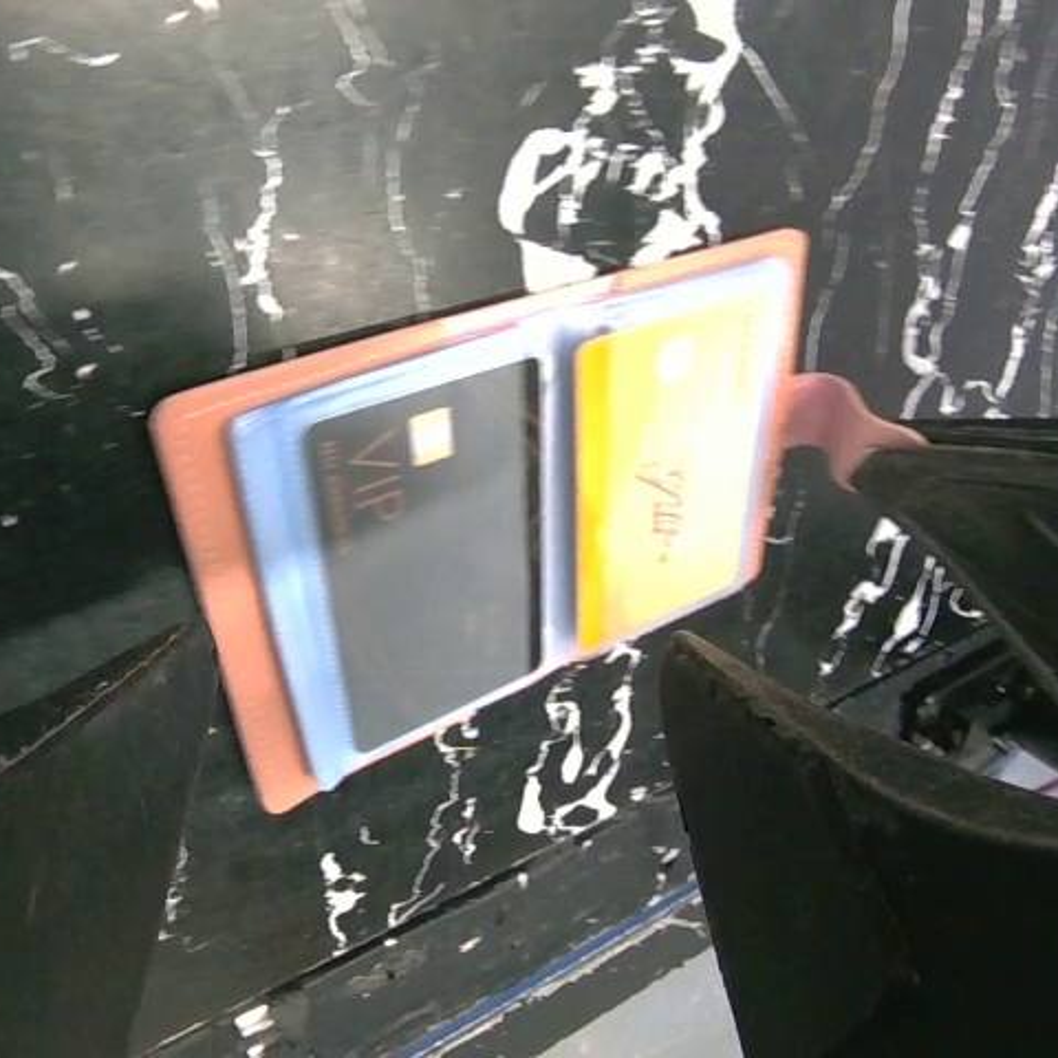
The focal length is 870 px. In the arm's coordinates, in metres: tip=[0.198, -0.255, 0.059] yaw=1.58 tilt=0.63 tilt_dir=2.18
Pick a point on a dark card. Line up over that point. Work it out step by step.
Dark card: pixel (422, 474)
Spot straight below the gripper: (345, 553)
Error right in the picture ≈ 0.018 m
Error up in the picture ≈ 0.013 m
Picture right, in the arm's axes = (cos(yaw), sin(yaw)) = (cos(1.58), sin(1.58)) = (-0.009, 1.000)
Picture up, in the arm's axes = (-sin(yaw), cos(yaw)) = (-1.000, -0.009)
Move = error right × picture right + error up × picture up = 0.018 × (-0.009, 1.000) + 0.013 × (-1.000, -0.009) = (-0.013, 0.018) m
Target = tip + move = (0.198, -0.255) + (-0.013, 0.018) = (0.185, -0.237) m
Length of the move = √((-0.013)² + 0.018²) = 0.022 m
Lined up before the move (within 0.02 m)? 0.022 ≥ 0.02, so no
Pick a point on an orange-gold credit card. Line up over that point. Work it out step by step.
Orange-gold credit card: pixel (675, 391)
Spot straight below the gripper: (345, 553)
Error right in the picture ≈ 0.082 m
Error up in the picture ≈ 0.020 m
Picture right, in the arm's axes = (cos(yaw), sin(yaw)) = (cos(1.58), sin(1.58)) = (-0.009, 1.000)
Picture up, in the arm's axes = (-sin(yaw), cos(yaw)) = (-1.000, -0.009)
Move = error right × picture right + error up × picture up = 0.082 × (-0.009, 1.000) + 0.020 × (-1.000, -0.009) = (-0.021, 0.082) m
Target = tip + move = (0.198, -0.255) + (-0.021, 0.082) = (0.177, -0.173) m
Length of the move = √((-0.021)² + 0.082²) = 0.085 m
Lined up before the move (within 0.02 m)? 0.085 ≥ 0.02, so no
